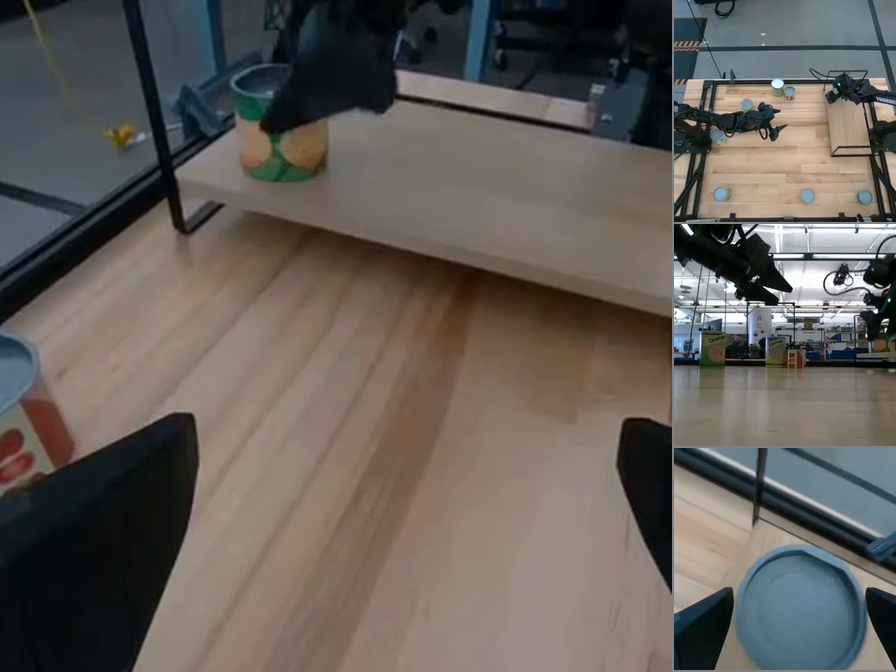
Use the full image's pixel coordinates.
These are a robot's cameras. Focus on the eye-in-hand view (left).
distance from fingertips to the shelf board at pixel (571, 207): 33.7 cm
